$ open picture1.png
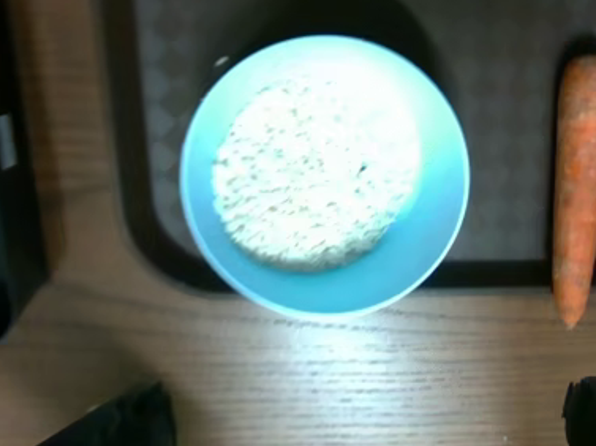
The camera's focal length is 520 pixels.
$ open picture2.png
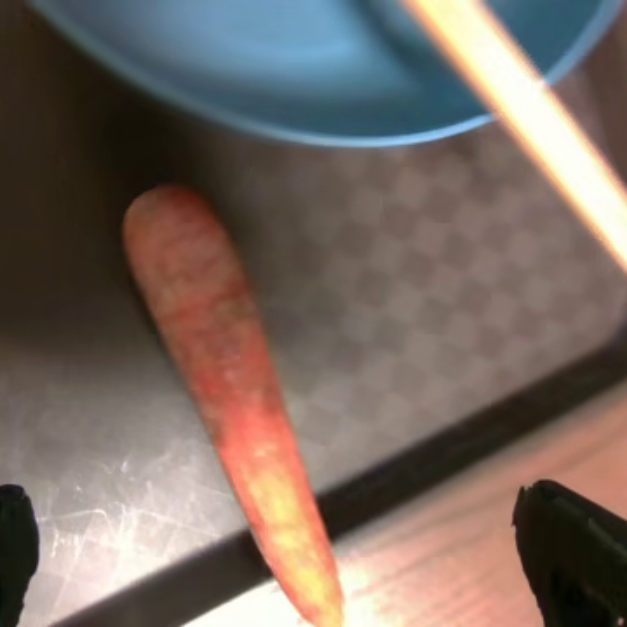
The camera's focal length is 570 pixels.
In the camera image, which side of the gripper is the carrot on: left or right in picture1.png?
right
